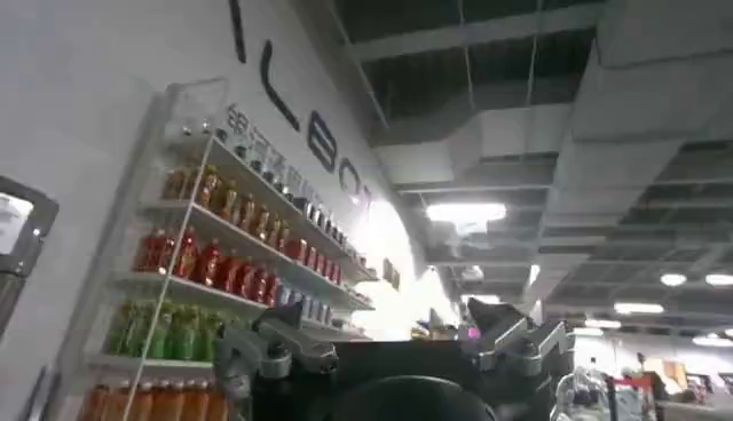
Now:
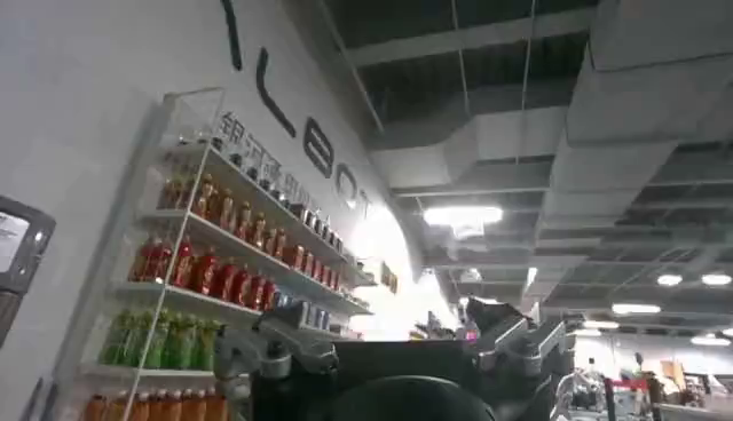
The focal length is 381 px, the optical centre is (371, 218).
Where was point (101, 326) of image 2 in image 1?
[104, 316]
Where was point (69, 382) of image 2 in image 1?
[72, 371]
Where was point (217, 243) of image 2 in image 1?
[220, 234]
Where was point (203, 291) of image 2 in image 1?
[206, 282]
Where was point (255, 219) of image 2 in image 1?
[259, 211]
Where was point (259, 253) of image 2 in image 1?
[262, 246]
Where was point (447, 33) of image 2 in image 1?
[452, 28]
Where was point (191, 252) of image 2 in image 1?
[195, 243]
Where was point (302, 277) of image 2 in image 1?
[305, 271]
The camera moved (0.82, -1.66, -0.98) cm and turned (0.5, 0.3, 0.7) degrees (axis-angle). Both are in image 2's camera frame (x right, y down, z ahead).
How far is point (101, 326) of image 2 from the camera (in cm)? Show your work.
In image 1: (104, 316)
Lens distortion: small
Without the rotation = (104, 316) rotated by (-0.5, -0.3, -0.7) degrees = (102, 323)
Disparity in y = 323 - 326 = -3 px, too small to triangulate
Depth by eye ≈ 148.9 cm
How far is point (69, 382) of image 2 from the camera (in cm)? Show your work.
In image 1: (72, 371)
Lens distortion: small
Without the rotation = (72, 371) rotated by (-0.5, -0.3, -0.7) degrees = (70, 379)
Disparity in y = 379 - 382 = -3 px, too small to triangulate
Depth by eye ≈ 137.2 cm
